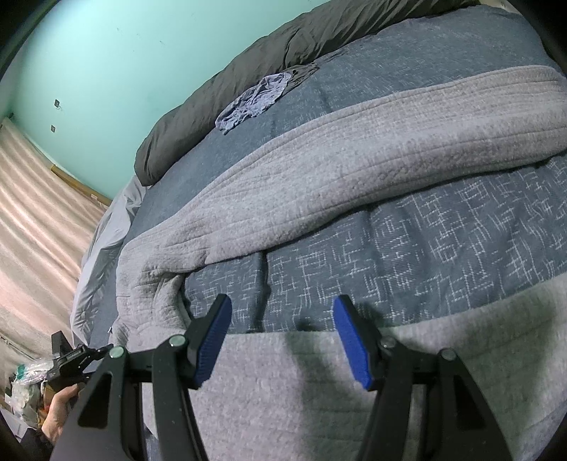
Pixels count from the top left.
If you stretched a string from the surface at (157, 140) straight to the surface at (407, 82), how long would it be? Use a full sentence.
In the real scene, the surface at (157, 140) and the surface at (407, 82) are separated by 41.3 in, point to point.
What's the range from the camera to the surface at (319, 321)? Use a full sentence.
From the viewpoint of this photo, the surface at (319, 321) is 5.5 in away.
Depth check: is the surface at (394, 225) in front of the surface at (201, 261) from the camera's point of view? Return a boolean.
true
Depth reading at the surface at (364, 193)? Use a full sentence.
From where the picture was taken, the surface at (364, 193) is about 5.5 in away.
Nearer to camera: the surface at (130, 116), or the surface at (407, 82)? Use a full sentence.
Between the surface at (130, 116) and the surface at (407, 82), the one that comes first in depth is the surface at (407, 82).
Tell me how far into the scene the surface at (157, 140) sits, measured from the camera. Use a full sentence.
The camera sees the surface at (157, 140) at a depth of 33.3 in.
